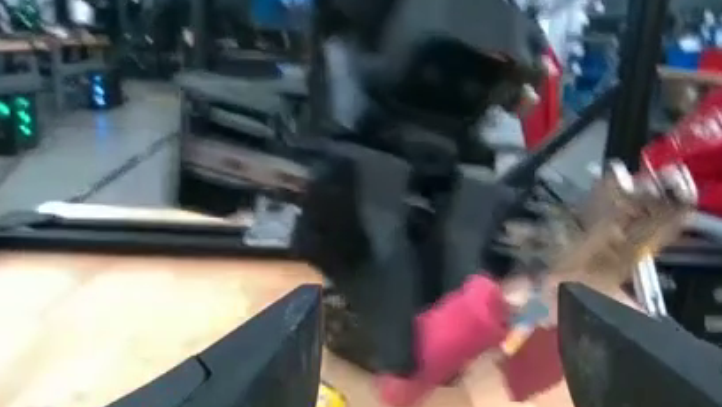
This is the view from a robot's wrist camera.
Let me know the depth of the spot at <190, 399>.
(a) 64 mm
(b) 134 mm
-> a
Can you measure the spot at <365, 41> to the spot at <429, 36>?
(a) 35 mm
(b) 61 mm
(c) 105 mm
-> b
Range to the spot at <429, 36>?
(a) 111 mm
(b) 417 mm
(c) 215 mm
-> c
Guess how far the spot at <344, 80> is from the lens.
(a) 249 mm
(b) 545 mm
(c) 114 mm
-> a
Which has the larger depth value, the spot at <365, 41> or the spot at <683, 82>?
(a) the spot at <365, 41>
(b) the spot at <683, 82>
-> b
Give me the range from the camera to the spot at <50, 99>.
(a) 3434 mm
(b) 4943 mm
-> b
